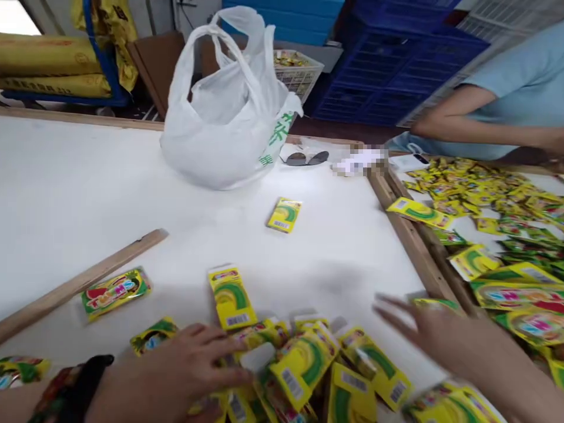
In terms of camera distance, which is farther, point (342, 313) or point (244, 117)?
point (342, 313)

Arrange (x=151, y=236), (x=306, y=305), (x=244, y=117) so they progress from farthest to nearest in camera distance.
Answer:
(x=306, y=305)
(x=151, y=236)
(x=244, y=117)

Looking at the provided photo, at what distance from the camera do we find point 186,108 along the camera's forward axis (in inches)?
9.16

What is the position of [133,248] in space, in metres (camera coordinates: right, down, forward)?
(-0.273, 0.091, 0.279)

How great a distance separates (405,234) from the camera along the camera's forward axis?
544mm

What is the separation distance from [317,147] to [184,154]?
0.42 m

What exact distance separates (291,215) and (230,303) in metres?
0.27

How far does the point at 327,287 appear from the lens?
404mm

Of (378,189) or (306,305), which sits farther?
(378,189)

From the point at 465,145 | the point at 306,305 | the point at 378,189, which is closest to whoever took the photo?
the point at 306,305

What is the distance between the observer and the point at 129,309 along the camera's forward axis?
0.775 ft

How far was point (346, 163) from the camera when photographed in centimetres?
65.2

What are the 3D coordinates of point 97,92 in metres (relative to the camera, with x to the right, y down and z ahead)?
(-1.251, -1.104, 0.949)

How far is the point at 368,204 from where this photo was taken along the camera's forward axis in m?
0.58

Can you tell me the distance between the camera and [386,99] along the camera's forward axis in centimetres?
209.3

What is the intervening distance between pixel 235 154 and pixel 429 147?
0.80 meters

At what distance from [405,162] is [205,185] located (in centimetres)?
63.7

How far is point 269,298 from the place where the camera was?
1.201ft

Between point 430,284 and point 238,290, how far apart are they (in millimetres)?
398

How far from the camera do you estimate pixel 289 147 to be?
0.64 m

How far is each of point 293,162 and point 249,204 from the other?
0.23 m

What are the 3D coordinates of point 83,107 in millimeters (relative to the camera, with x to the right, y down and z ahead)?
(-1464, -1048, 1002)
